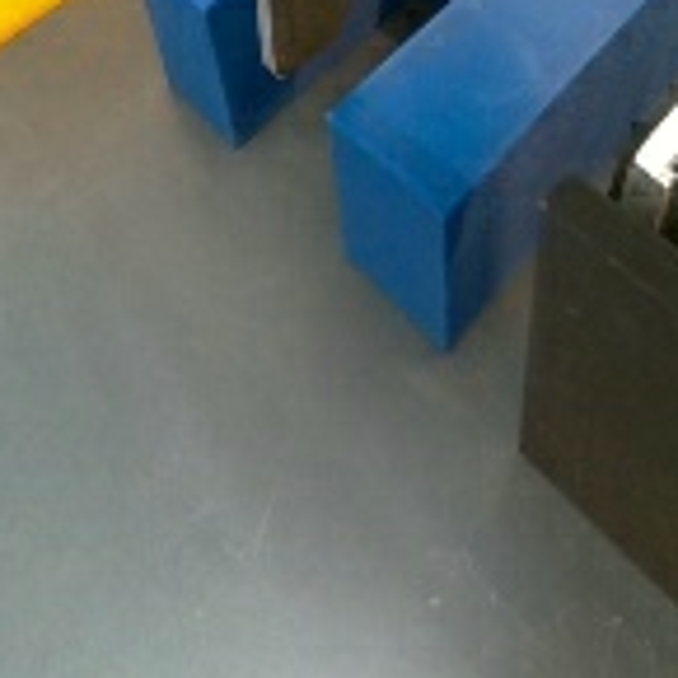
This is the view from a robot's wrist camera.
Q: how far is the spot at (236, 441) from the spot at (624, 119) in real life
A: The spot at (236, 441) lies at a distance from the spot at (624, 119) of about 10.0 centimetres.
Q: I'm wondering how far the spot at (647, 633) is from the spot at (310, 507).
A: Measured point to point, the spot at (310, 507) and the spot at (647, 633) are 6.0 centimetres apart.
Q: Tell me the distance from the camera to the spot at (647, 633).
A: The distance from the camera to the spot at (647, 633) is 11.6 centimetres.
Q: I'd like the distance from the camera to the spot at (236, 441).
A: In camera coordinates, the spot at (236, 441) has a depth of 14.3 centimetres.
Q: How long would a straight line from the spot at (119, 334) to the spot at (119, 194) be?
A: The spot at (119, 334) and the spot at (119, 194) are 3.3 centimetres apart.
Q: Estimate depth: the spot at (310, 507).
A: Relative to the camera, the spot at (310, 507) sits at a depth of 13.5 centimetres.
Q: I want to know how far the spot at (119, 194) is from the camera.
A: Judging by eye, the spot at (119, 194) is 17.9 centimetres from the camera.
